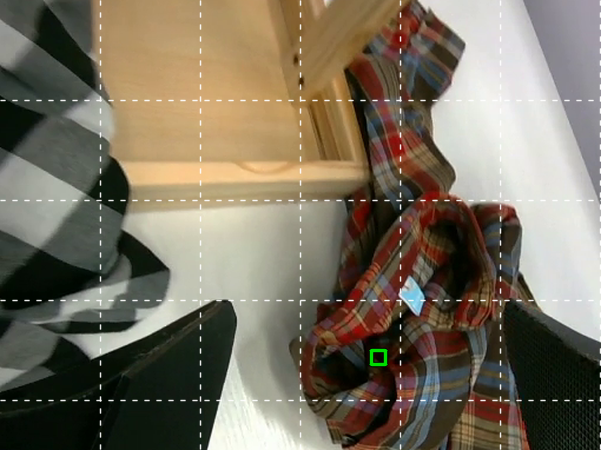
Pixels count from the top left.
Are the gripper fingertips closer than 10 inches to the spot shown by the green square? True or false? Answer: True
